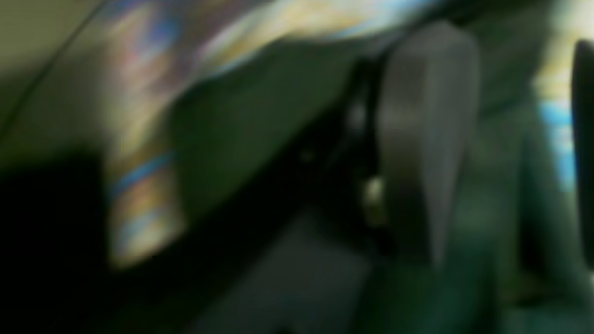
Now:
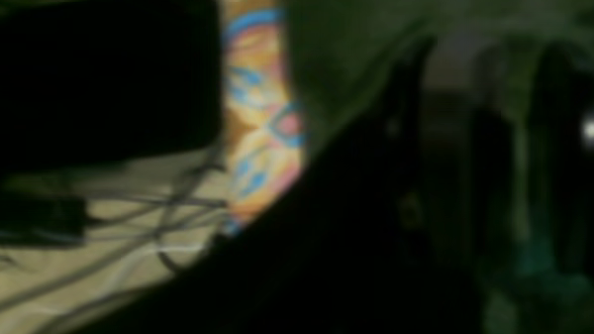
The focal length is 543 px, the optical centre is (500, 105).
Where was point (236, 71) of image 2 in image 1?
[130, 215]
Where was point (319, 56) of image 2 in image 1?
[195, 191]
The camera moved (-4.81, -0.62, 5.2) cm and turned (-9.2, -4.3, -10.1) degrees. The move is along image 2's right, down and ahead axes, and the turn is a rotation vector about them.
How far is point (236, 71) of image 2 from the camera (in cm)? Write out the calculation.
In image 1: (130, 215)
Lens distortion: small
Corrected for the turn = (130, 215) rotated by (9.2, 4.3, 10.1) degrees = (185, 65)
Shift in x = 185 - 236 = -51 px
Pixels from centre = 185 - 500 = -315 px
Depth = (focal length · move right - pixels from centre · move ahead) / shift = (543 · (-4.81) - (-315) · 5.2) / (-51) = (-2611.83 - (-1638)) / (-51) = -973.83 / (-51) = 19.1 cm
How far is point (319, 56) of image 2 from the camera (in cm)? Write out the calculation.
In image 1: (195, 191)
Lens distortion: small
Corrected for the turn = (195, 191) rotated by (9.2, 4.3, 10.1) degrees = (245, 53)
Shift in x = 245 - 319 = -74 px
Pixels from centre = 245 - 500 = -255 px
Depth = (focal length · move right - pixels from centre · move ahead) / shift = (543 · (-4.81) - (-255) · 5.2) / (-74) = (-2611.83 - (-1326)) / (-74) = -1285.83 / (-74) = 17.4 cm
